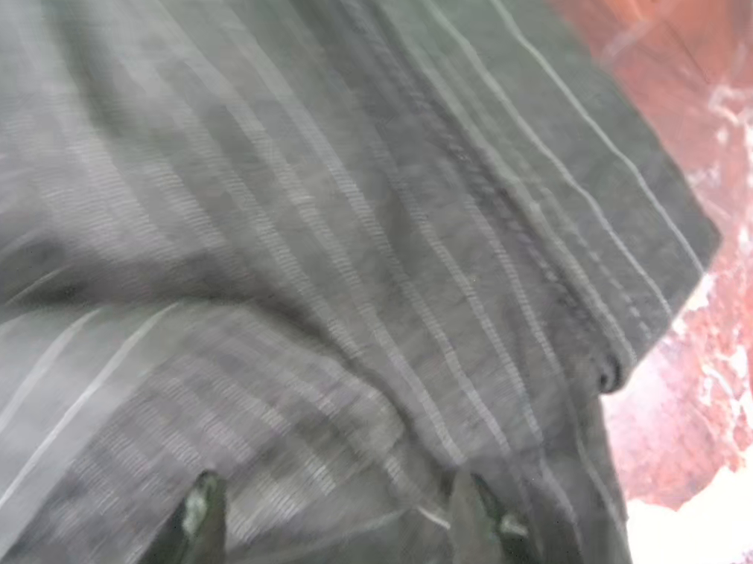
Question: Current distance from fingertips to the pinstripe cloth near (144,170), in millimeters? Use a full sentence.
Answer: The straight-line distance between the gripper tips and the pinstripe cloth near (144,170) is 78 mm.

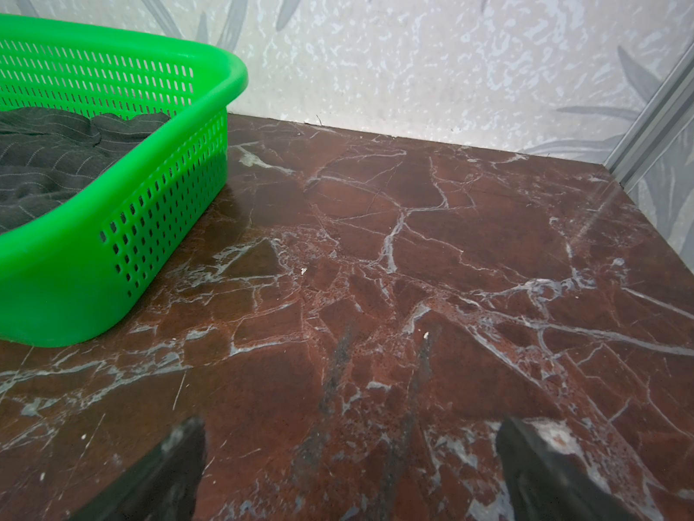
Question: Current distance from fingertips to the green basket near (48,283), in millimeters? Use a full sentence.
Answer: The straight-line distance between the gripper tips and the green basket near (48,283) is 150 mm.

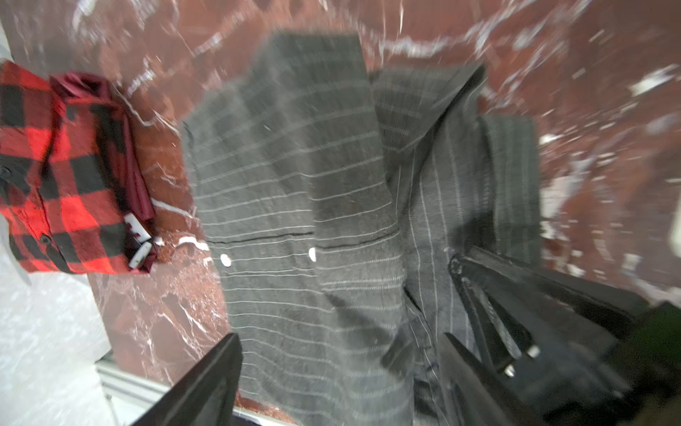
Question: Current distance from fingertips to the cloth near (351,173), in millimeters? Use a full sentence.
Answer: The straight-line distance between the gripper tips and the cloth near (351,173) is 75 mm.

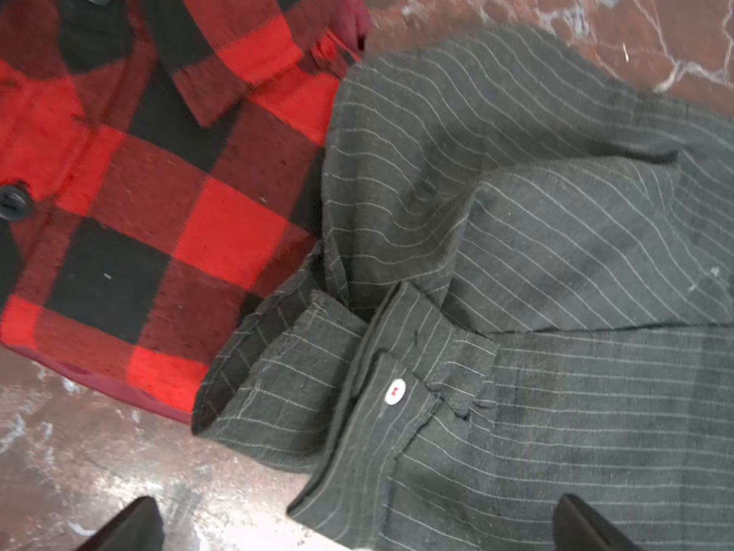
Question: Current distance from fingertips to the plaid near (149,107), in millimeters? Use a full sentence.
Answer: The straight-line distance between the gripper tips and the plaid near (149,107) is 168 mm.

